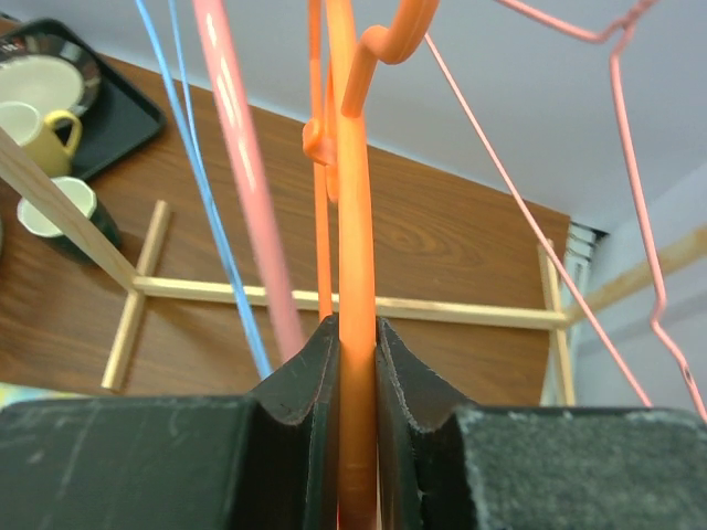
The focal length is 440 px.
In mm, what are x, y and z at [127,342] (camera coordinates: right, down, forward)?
(-303, 92, 557)

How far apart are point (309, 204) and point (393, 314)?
0.224 m

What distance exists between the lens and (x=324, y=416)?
0.240ft

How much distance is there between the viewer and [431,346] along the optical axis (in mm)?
614

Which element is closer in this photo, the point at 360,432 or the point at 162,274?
the point at 360,432

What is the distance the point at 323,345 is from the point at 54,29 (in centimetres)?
95.2

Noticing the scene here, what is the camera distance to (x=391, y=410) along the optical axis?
75 millimetres

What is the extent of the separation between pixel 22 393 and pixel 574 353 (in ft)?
2.409

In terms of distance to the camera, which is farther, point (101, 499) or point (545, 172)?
point (545, 172)

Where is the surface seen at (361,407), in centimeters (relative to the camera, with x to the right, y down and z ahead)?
(0.0, 3.4, 11.0)

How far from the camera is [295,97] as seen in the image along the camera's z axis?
725mm

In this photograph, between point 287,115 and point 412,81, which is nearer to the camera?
point 412,81

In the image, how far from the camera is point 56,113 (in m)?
0.593

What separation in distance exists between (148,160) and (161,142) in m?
0.040

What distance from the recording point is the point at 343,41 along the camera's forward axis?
14.2 cm

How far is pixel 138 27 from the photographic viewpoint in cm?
70.8

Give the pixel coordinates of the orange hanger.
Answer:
[354, 221]

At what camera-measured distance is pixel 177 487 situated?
30mm
